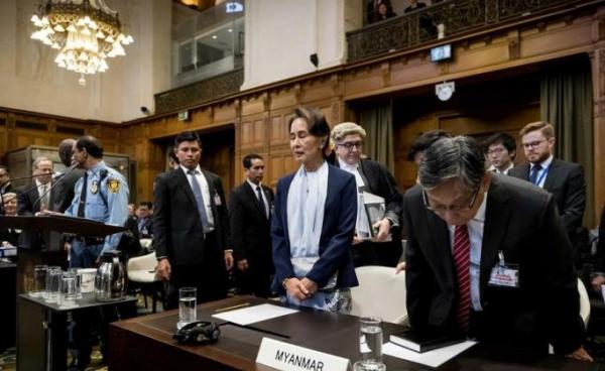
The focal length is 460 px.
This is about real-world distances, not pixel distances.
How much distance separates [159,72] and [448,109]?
22.6 feet

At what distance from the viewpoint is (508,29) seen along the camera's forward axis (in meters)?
5.21

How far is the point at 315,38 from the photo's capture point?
23.6 ft

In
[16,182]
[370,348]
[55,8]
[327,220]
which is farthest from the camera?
[16,182]

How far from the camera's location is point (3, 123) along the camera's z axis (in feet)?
30.1

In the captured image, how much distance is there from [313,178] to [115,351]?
0.94 meters

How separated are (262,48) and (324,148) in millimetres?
6551

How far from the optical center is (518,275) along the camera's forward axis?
1.11m

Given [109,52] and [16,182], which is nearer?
[109,52]

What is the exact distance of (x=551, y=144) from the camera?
291cm

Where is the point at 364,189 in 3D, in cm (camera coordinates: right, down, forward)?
(33, 2, 246)

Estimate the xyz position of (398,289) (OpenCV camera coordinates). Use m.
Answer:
(0.40, 0.43, 1.90)

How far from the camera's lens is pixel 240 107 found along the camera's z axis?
8320 millimetres

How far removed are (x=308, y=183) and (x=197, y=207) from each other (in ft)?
3.96

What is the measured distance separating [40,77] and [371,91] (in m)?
7.45

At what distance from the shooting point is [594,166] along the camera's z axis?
486 cm

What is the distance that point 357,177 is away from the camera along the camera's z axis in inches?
97.5

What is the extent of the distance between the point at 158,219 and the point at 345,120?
4.51m

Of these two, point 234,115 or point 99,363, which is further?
point 234,115

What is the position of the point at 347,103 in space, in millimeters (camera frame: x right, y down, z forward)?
(665, -1218, 6824)

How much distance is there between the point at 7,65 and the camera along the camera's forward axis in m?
9.30

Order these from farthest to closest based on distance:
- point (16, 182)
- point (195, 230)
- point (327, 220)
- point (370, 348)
point (16, 182) > point (195, 230) > point (327, 220) > point (370, 348)

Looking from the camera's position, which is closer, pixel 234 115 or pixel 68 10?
pixel 68 10
